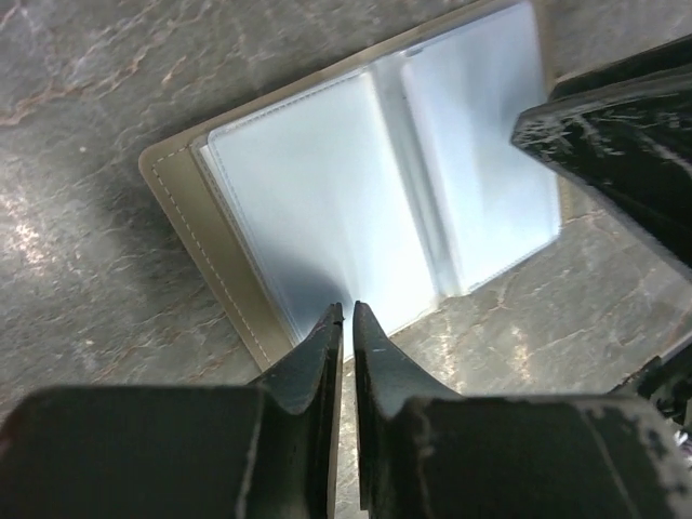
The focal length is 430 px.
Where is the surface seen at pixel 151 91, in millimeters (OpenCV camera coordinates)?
(-55, -46, 115)

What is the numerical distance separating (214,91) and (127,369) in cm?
9.0

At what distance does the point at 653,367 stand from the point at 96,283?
1.158 ft

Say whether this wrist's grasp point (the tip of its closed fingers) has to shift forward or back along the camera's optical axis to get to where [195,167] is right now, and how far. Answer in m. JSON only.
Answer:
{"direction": "back", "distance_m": 0.025}

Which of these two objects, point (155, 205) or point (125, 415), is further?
point (155, 205)

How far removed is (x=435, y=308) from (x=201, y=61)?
5.07 inches

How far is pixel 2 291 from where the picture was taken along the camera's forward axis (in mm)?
112

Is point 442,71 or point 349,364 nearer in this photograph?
point 442,71

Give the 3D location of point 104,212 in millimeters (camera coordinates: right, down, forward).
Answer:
(-70, -14, 118)

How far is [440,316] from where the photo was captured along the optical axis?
19.0cm

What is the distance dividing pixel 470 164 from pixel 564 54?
0.073 meters

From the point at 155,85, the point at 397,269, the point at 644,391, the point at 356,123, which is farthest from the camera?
the point at 644,391

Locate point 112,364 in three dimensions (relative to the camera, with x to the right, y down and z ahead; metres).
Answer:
(-0.074, 0.032, 0.130)

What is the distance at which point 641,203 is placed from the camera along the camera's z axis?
129mm

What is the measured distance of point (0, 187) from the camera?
10.6 cm

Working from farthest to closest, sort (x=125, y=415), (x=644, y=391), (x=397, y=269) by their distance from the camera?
(x=644, y=391) > (x=397, y=269) > (x=125, y=415)

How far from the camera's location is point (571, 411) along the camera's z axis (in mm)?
32

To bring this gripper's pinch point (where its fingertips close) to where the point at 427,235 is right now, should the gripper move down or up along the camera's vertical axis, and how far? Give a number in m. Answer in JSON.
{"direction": "up", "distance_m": 0.030}

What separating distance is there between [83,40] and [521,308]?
20.5 centimetres

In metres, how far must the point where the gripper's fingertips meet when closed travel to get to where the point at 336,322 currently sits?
0.025

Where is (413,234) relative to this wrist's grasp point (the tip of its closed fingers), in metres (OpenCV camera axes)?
(0.025, -0.030, 0.013)

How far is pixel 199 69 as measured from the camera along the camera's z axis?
11.8cm

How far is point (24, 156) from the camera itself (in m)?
0.106

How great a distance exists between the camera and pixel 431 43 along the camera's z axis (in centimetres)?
14.0

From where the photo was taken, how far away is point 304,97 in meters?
0.131

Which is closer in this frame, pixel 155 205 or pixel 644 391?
pixel 155 205

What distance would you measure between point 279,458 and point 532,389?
0.771ft
